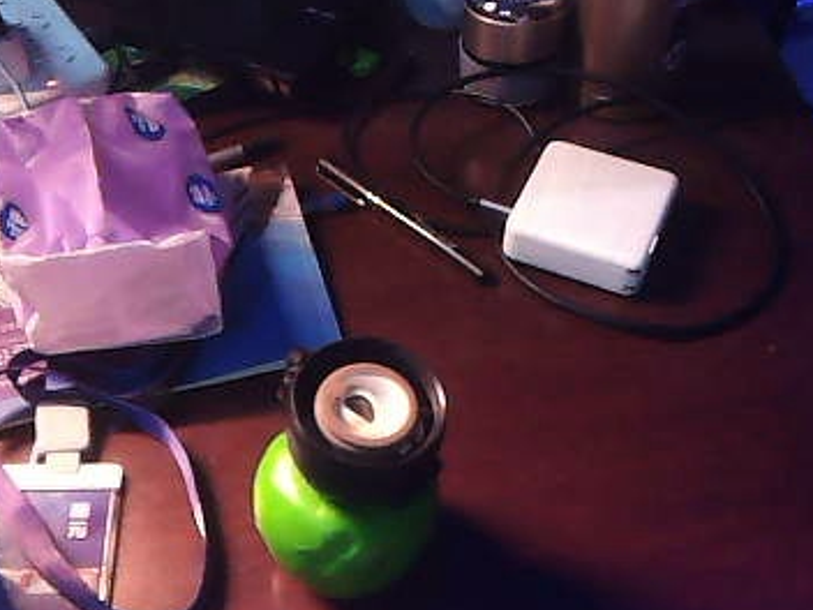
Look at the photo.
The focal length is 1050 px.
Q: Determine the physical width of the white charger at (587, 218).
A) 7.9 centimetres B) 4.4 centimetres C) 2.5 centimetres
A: A)
